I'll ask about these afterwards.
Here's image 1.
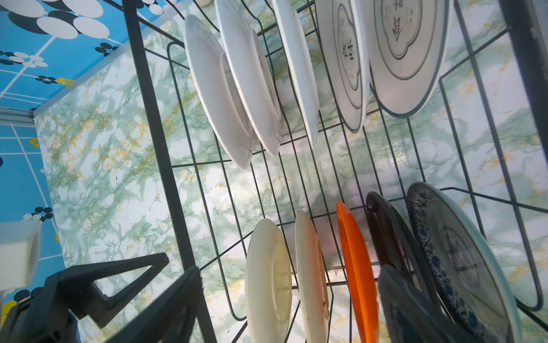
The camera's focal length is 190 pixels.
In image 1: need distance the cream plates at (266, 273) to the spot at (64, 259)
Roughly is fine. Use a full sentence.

In the real scene, the cream plates at (266, 273) and the spot at (64, 259) are separated by 0.69 meters, point to point.

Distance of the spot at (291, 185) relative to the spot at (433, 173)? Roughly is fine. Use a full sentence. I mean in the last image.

distance from the spot at (433, 173) to the spot at (291, 185) is roughly 0.20 meters

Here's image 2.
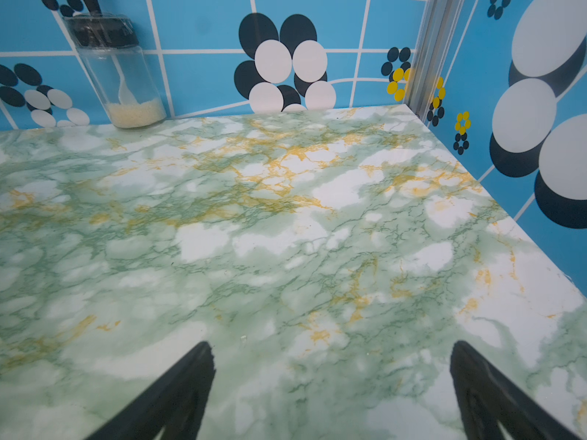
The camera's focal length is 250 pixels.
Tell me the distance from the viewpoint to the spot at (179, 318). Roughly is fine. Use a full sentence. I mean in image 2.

From where the picture was taken, the spot at (179, 318) is about 0.19 meters away.

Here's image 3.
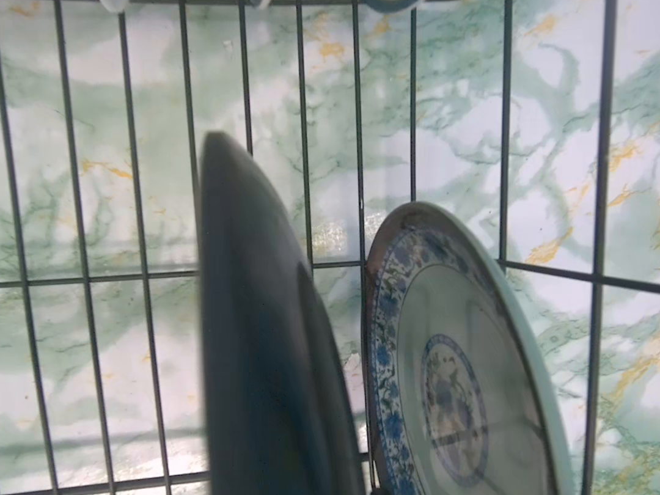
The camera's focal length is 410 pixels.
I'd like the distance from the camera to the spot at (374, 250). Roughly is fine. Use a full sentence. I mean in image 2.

The distance between the lens and the spot at (374, 250) is 0.22 meters.

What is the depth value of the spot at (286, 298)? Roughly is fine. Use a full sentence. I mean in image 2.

Along the camera's viewing axis, the spot at (286, 298) is 0.19 meters out.

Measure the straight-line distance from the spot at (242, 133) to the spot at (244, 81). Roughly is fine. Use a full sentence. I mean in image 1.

The estimated distance from the spot at (244, 81) to the spot at (242, 133) is 0.06 meters.

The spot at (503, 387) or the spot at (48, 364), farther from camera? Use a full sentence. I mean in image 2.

Between the spot at (503, 387) and the spot at (48, 364), the one lying at greater depth is the spot at (48, 364).

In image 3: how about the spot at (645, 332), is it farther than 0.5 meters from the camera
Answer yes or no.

no

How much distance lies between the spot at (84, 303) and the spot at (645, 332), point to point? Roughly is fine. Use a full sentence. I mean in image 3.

distance from the spot at (84, 303) to the spot at (645, 332) is roughly 0.33 meters

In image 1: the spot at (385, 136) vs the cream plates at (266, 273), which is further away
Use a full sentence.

Comparing the spot at (385, 136) with the cream plates at (266, 273), the object at greater depth is the spot at (385, 136).

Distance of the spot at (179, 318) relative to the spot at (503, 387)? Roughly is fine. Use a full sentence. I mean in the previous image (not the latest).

The spot at (503, 387) and the spot at (179, 318) sit about 0.19 meters from each other.

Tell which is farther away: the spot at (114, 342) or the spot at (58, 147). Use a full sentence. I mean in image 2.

Depth comparison of the spot at (114, 342) and the spot at (58, 147): the farther is the spot at (58, 147).

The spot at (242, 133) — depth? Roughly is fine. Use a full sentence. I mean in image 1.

The spot at (242, 133) sits 0.21 meters from the camera.

